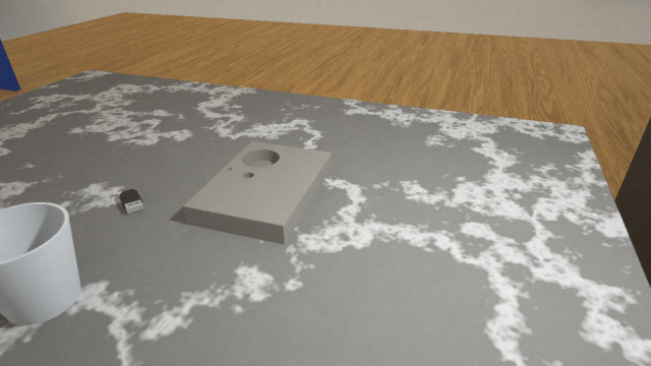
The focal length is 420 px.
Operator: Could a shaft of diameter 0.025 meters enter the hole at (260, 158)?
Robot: Yes
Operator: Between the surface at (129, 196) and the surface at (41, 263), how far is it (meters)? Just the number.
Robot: 0.184
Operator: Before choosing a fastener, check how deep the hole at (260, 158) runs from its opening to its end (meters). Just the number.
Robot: 0.018
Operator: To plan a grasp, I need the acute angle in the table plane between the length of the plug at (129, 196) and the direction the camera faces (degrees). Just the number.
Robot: 33
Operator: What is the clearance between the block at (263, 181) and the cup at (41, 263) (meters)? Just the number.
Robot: 0.115
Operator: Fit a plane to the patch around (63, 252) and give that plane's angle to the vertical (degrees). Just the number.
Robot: 9
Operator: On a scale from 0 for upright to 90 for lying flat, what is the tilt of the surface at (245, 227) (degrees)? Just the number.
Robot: 0
